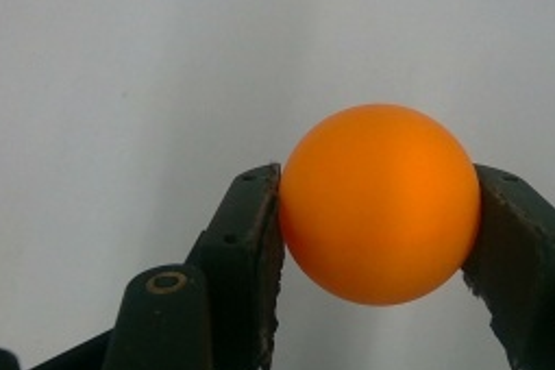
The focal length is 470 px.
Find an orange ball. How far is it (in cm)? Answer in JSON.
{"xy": [379, 188], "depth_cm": 7.4}
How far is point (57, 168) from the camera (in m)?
0.229
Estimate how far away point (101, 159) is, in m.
0.226
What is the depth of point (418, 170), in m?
0.075
